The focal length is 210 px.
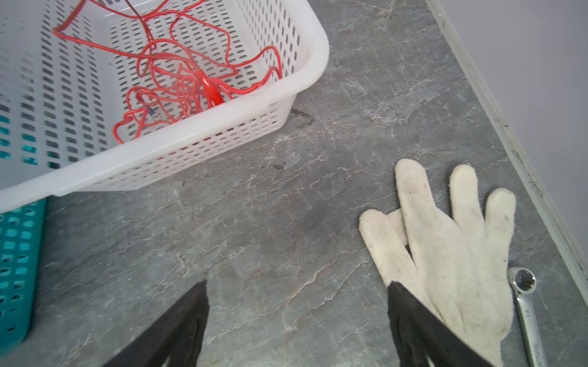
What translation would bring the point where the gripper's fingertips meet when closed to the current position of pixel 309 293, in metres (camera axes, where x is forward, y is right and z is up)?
(0.103, 0.013, -0.054)

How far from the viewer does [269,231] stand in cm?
21.5

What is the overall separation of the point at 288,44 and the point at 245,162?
0.12 m

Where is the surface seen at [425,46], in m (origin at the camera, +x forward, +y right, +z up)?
(0.287, 0.179, 0.170)

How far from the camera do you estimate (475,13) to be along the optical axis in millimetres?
306

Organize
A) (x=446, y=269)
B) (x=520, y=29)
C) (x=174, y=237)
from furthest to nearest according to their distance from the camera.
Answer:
(x=520, y=29) → (x=174, y=237) → (x=446, y=269)

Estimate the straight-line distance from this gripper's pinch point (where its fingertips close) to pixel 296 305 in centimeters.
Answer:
11.8

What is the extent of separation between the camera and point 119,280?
8.02 inches

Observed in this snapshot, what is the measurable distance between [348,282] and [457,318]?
94 millimetres

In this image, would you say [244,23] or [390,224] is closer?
[390,224]

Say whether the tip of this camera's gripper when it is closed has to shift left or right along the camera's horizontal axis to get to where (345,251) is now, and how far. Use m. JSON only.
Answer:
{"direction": "right", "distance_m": 0.050}

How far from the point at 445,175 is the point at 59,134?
1.271ft

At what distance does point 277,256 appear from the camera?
0.21 m

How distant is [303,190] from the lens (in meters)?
0.23

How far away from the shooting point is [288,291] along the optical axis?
0.20 meters

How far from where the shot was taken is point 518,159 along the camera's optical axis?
269mm

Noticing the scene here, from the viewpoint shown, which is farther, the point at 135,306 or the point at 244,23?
the point at 244,23

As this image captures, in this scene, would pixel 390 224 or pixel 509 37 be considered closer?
pixel 390 224

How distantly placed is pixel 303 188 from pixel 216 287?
0.13 metres

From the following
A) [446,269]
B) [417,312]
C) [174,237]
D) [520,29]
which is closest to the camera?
[417,312]

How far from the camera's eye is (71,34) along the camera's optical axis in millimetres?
250

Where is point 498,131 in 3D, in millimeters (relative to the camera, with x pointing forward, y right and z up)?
(245, 239, 50)

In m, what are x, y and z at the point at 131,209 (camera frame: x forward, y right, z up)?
(0.226, -0.182, -0.034)

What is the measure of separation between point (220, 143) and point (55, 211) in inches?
8.03

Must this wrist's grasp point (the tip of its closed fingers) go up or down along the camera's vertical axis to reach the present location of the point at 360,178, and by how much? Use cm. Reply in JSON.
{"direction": "up", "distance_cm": 4.9}

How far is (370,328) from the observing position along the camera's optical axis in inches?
7.36

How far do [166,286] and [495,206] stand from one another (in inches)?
13.34
